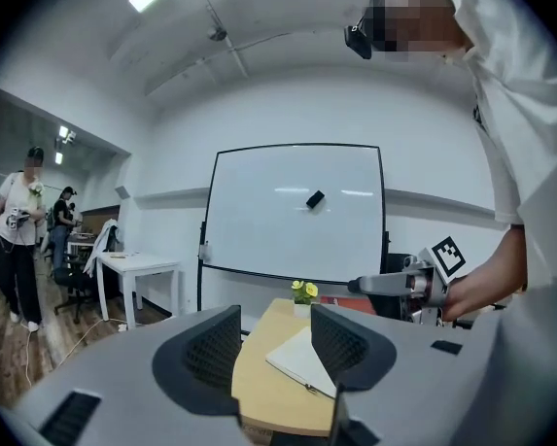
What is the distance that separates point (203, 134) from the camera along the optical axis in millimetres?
1451

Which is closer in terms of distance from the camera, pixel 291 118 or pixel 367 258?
pixel 367 258

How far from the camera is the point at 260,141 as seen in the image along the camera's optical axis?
1.25 metres

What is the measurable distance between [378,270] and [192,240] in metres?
1.65

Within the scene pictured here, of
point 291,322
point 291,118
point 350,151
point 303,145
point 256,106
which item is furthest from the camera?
point 256,106

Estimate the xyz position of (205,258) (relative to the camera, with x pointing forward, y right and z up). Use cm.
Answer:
(97.7, -52.6, -25.4)

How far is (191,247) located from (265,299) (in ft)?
3.08

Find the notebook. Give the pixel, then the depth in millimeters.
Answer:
(299,362), 274 millimeters

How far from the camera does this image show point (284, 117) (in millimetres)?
1238

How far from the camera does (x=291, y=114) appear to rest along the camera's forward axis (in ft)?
4.03

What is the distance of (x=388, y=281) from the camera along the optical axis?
0.17 m

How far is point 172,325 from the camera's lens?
0.06 meters

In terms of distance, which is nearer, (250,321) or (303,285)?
(303,285)

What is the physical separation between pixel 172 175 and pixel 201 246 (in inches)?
44.17

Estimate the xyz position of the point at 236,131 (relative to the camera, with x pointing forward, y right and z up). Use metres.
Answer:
(1.333, -0.419, 0.920)

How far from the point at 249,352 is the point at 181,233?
1545 mm

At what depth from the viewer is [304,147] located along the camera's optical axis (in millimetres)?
952

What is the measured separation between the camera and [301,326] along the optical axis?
1.541 feet
